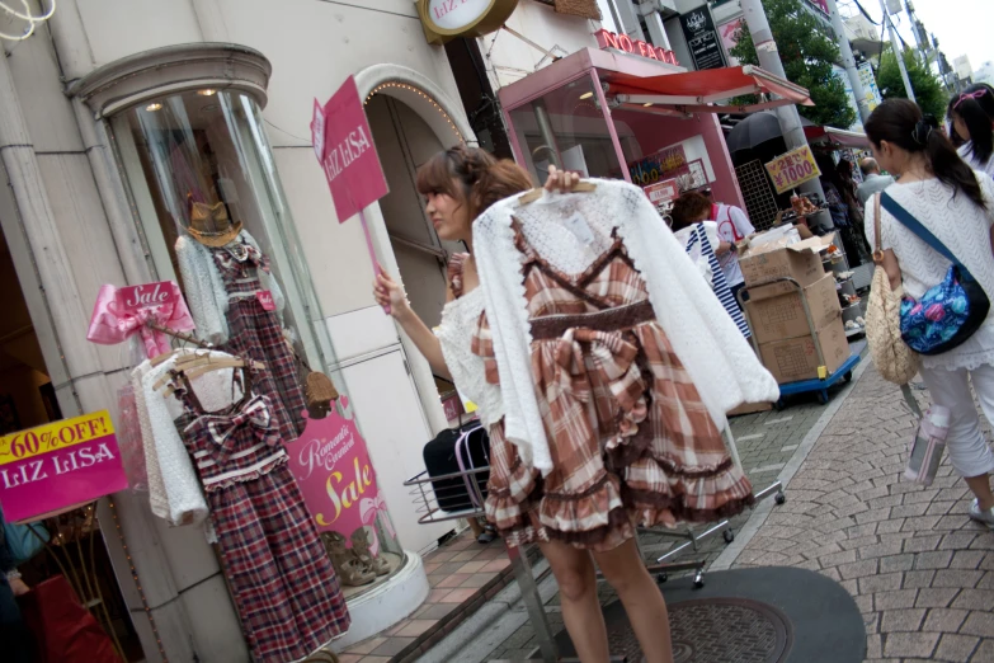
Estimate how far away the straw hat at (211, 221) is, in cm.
451.2
